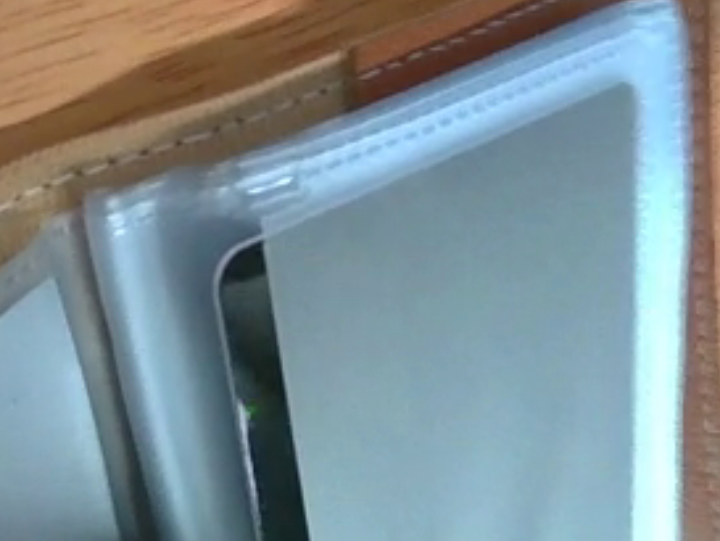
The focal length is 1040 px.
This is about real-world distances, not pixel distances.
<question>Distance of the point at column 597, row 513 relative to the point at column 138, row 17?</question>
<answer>8.2 cm</answer>
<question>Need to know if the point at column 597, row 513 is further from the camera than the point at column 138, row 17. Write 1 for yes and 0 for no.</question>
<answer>1</answer>
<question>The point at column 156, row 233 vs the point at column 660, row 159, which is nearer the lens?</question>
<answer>the point at column 156, row 233</answer>
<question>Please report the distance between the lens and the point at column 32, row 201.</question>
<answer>7.9 cm</answer>
